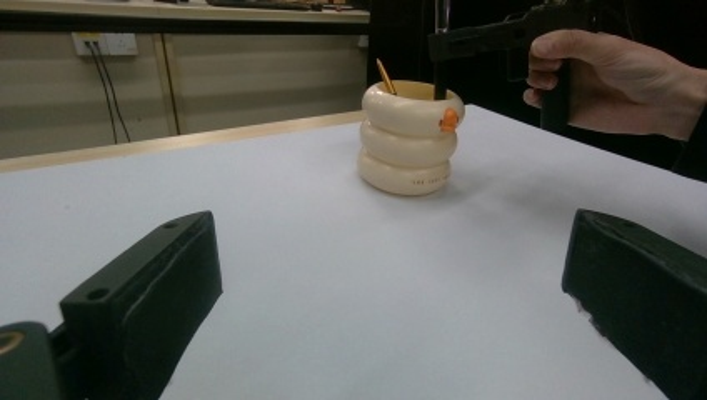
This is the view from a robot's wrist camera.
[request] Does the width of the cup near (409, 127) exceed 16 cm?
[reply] no
